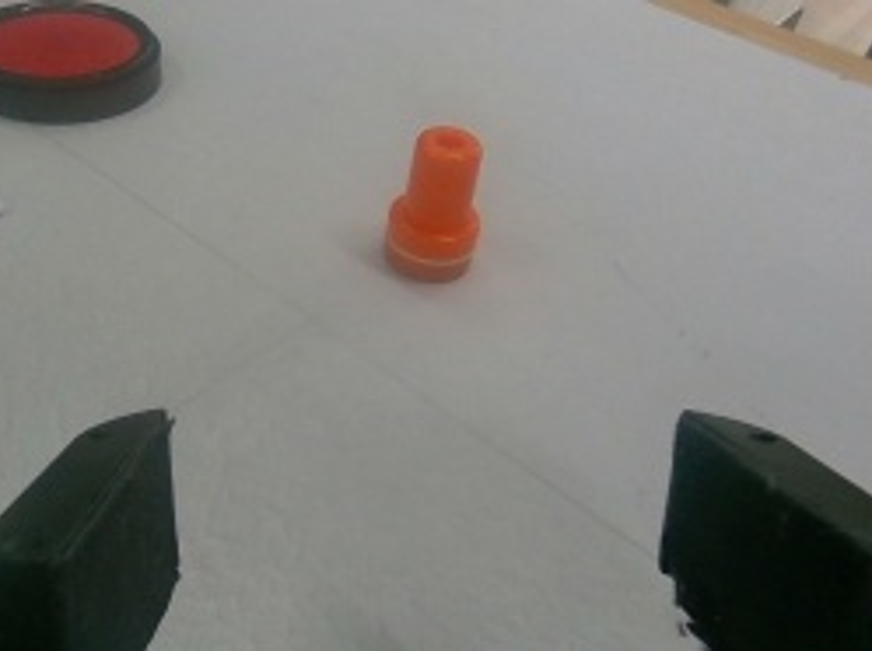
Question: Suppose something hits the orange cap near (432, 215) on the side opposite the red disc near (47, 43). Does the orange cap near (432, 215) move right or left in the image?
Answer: left

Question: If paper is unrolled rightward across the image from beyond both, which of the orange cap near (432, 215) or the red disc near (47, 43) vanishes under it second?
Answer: the orange cap

